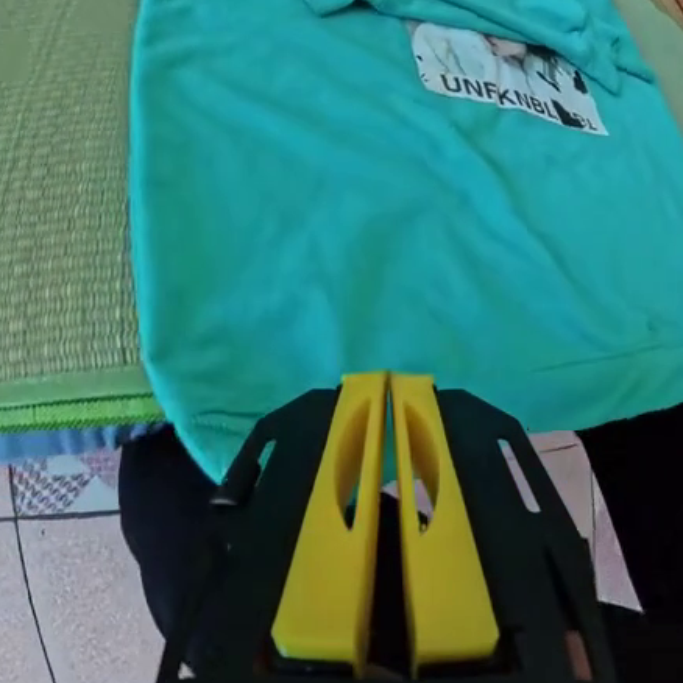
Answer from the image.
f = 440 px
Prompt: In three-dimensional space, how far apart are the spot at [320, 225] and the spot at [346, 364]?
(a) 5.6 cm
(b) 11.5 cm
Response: b

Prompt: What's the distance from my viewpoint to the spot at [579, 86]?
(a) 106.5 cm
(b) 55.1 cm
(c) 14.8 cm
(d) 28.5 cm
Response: b

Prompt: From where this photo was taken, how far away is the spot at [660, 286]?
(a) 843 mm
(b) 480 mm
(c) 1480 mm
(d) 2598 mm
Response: b

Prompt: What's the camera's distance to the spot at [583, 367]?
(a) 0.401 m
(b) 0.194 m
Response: a

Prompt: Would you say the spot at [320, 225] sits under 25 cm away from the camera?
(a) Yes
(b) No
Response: b

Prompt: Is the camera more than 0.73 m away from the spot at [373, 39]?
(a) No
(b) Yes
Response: a

